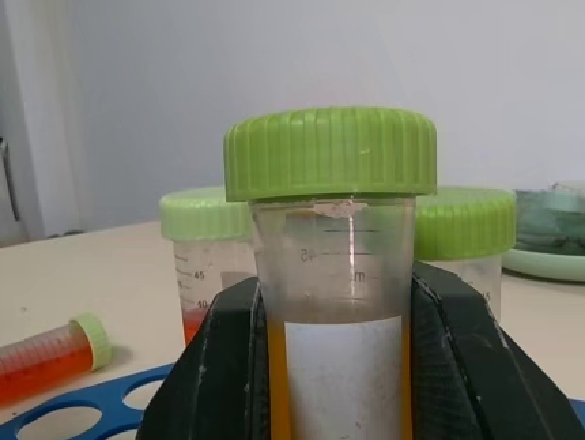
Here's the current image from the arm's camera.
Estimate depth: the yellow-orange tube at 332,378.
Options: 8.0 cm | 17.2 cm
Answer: 8.0 cm
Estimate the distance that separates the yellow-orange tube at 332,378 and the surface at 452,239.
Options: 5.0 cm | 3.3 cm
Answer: 5.0 cm
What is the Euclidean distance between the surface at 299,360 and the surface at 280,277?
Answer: 1.3 cm.
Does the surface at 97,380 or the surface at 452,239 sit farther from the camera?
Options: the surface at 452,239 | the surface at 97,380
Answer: the surface at 97,380
